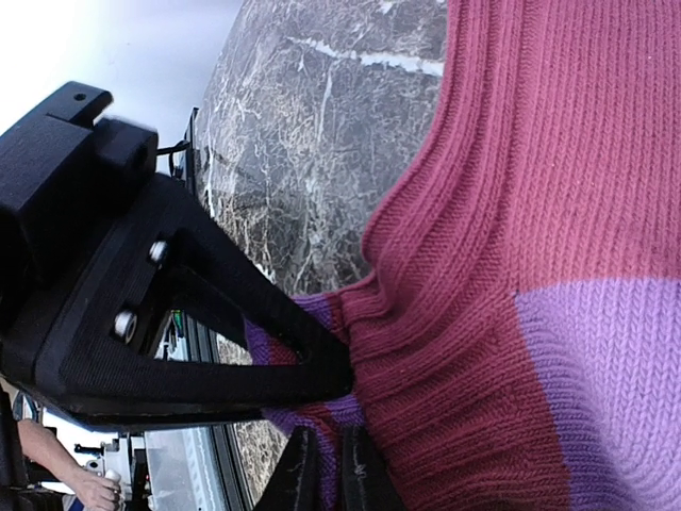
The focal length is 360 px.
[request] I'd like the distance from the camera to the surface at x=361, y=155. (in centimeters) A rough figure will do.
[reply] About 13 centimeters from the camera.
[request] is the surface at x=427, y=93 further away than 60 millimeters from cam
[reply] yes
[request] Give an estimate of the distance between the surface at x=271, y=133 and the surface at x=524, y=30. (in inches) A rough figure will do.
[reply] Looks like 6 inches.
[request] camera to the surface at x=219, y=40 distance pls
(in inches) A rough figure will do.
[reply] It's roughly 18 inches from the lens.
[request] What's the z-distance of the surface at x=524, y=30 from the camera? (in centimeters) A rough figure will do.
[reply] Estimated at 6 centimeters.
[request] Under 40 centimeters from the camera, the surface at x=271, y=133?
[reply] yes
